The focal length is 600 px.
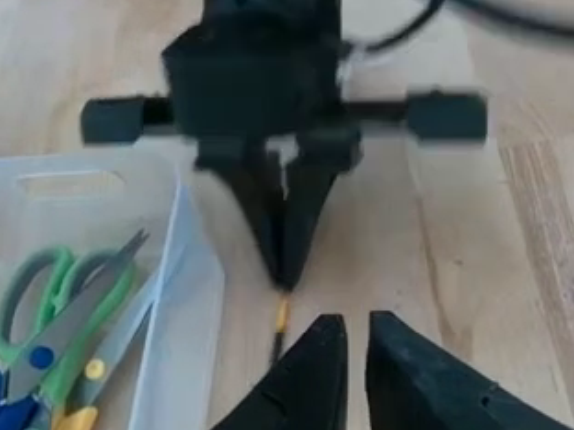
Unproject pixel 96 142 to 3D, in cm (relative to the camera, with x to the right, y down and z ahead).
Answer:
(-9.1, -3.5, 28.7)

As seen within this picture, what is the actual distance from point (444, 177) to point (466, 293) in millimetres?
67

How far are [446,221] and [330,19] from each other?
0.394ft

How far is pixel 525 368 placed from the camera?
25.5 cm

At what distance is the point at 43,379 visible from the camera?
268 millimetres

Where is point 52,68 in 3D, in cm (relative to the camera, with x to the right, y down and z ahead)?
(-17.0, -10.6, 43.5)

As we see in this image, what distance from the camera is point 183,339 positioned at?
301 mm

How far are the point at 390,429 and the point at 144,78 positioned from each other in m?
0.360

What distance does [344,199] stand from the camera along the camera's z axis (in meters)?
0.320

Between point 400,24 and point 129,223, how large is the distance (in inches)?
8.17

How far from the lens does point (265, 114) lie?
222 millimetres

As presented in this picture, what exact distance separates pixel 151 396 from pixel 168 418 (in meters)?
0.014

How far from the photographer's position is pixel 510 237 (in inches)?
11.31

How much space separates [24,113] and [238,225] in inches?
7.68

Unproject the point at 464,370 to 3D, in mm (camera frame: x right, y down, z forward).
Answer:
(24, 21, 79)

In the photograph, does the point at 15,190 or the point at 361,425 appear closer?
the point at 361,425

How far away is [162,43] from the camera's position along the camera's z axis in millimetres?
421

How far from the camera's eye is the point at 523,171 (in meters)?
0.304

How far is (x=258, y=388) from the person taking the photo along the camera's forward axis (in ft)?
0.246

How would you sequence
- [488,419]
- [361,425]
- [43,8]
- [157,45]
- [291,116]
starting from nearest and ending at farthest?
[488,419]
[291,116]
[361,425]
[157,45]
[43,8]

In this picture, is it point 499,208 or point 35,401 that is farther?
point 499,208

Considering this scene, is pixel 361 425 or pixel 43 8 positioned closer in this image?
pixel 361 425

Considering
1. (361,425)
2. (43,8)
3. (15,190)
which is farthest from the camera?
(43,8)
